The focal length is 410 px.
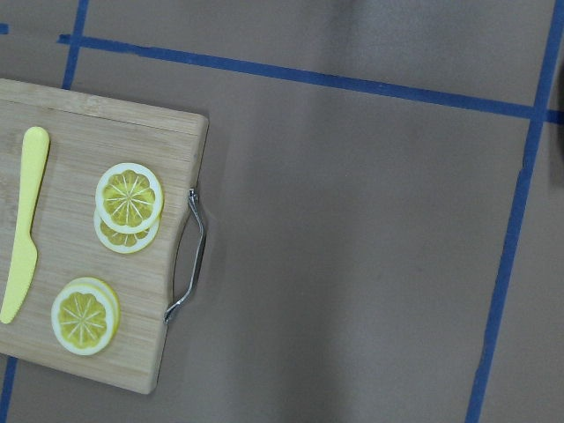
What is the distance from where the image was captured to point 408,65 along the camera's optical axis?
1.064ft

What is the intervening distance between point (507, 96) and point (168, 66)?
27.6cm

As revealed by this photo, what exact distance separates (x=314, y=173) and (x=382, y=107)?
0.246 feet

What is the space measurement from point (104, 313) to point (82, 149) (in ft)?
0.453

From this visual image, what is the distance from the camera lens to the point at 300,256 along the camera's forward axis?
335 mm

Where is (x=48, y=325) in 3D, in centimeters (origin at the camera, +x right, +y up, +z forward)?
(-19.9, -9.8, 34.5)

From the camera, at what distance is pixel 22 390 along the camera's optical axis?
0.366 metres

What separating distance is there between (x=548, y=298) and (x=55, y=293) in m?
0.396

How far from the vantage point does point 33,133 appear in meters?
0.344

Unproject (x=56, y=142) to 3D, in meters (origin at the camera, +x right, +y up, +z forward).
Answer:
(-0.193, 0.058, 0.347)

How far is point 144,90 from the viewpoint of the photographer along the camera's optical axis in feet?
1.161

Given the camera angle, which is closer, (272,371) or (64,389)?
(272,371)

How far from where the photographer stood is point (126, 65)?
1.170 ft

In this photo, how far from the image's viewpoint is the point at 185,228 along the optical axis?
343 mm

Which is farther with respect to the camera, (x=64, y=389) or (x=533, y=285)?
(x=64, y=389)

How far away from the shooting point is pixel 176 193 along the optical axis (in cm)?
33.2

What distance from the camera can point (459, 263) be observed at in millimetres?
318

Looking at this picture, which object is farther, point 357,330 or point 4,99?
point 4,99

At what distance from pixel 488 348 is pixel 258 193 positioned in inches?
8.57

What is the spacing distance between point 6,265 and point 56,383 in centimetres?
11.4

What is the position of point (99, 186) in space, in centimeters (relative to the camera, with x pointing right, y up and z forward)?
(-15.1, 2.0, 33.5)
